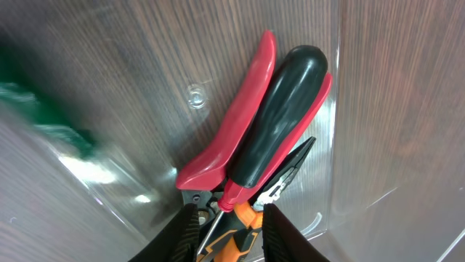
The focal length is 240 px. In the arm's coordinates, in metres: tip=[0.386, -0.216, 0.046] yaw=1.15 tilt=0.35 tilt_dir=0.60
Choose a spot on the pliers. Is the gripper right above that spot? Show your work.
Pliers: at (223, 178)
Where the gripper would land: (211, 158)
Error right in the picture: about 0.006 m
Error up in the picture: about -0.015 m
Picture right, in the arm's axes = (cos(yaw), sin(yaw)) = (cos(1.15), sin(1.15)) = (0.408, 0.913)
Picture up, in the arm's axes = (-sin(yaw), cos(yaw)) = (-0.913, 0.408)
Move = error right * picture right + error up * picture up = 0.006 * (0.408, 0.913) + (-0.015) * (-0.913, 0.408) = (0.016, -0.001) m
Target = tip + move = (0.386, -0.216) + (0.016, -0.001) = (0.402, -0.217) m
Length of the move = sqrt(0.016^2 + (-0.001)^2) = 0.016 m
Lined up (within 0.02 m)? 0.016 < 0.02, so yes
